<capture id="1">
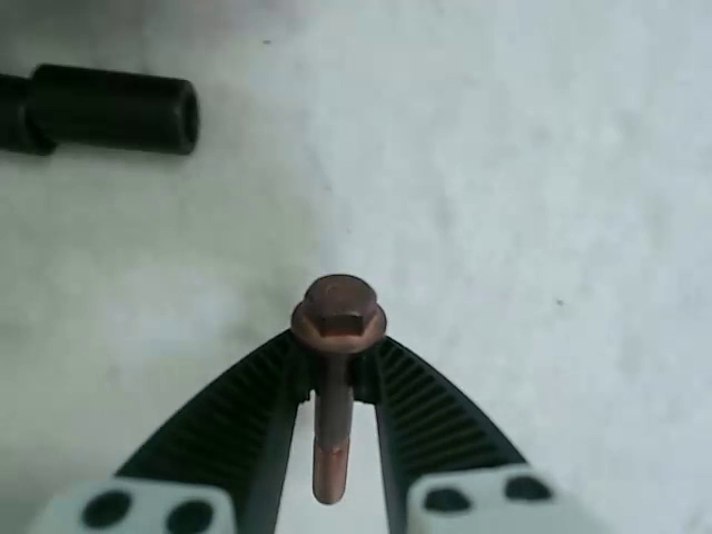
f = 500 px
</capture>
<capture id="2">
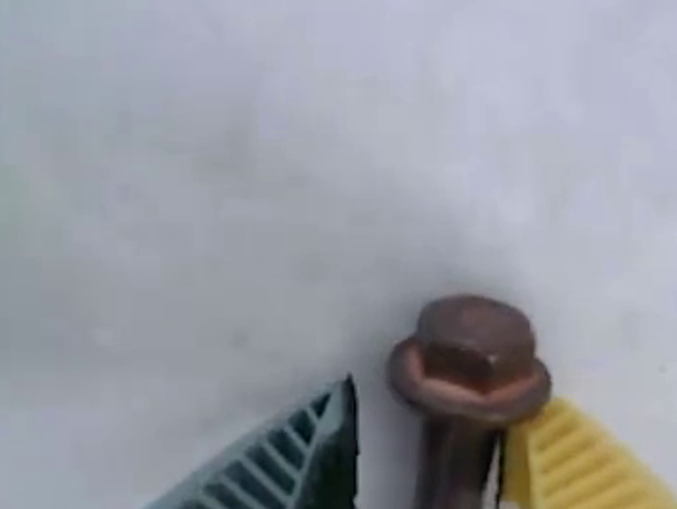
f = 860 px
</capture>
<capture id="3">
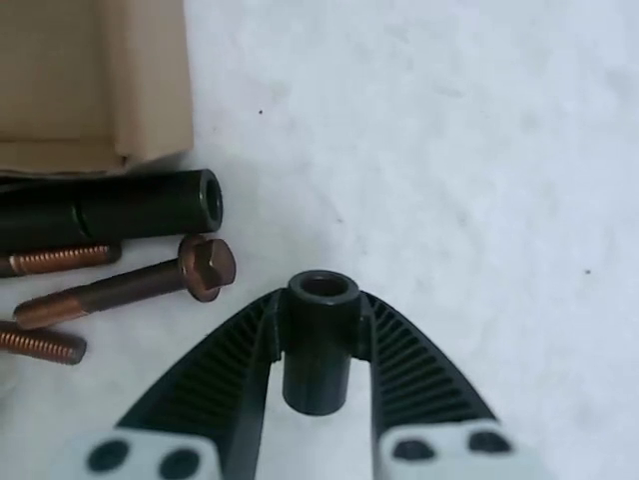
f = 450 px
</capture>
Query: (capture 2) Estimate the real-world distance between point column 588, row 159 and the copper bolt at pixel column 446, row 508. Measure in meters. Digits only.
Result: 0.052
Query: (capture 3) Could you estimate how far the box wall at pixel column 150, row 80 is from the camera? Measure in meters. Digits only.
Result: 0.102
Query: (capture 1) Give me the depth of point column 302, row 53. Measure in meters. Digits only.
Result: 0.128
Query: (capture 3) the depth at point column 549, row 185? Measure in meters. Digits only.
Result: 0.128
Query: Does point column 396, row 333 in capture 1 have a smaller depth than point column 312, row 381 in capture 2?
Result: no
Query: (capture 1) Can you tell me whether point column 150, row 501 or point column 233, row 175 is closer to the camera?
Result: point column 150, row 501
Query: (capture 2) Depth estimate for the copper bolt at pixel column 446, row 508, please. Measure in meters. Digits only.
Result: 0.118
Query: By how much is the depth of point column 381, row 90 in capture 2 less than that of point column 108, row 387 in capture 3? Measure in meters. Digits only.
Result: 0.041
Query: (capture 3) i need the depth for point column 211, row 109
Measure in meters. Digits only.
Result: 0.127
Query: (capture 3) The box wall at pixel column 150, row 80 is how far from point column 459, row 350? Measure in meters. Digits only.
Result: 0.117
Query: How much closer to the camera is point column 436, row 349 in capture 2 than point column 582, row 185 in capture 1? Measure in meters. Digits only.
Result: 0.026
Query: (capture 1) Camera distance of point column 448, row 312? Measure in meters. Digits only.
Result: 0.148
